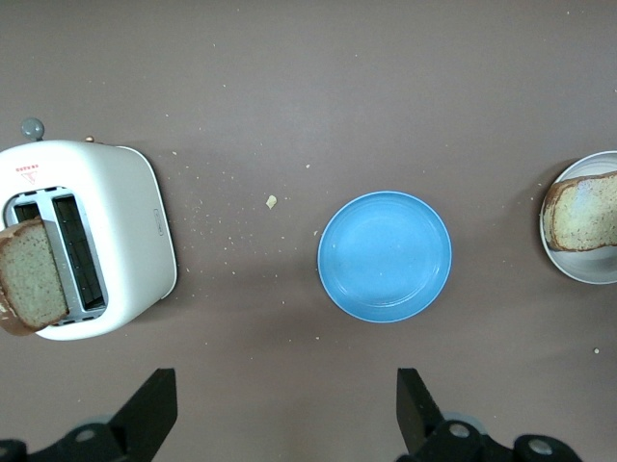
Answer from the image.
The gripper's remaining advance to be level with the bread slice located at (33,302) is 7.9 inches.
Projected onto the approach axis, the distance from the fingertips to the blue plate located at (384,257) comes to 15.9 inches.
For the fingertips to be even with the toaster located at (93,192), the arm must advance 9.3 inches.
Measured against the claw, the toaster lies left.
The side offset from the fingertips to the bread slice located at (33,302) works out to 10.5 inches left.
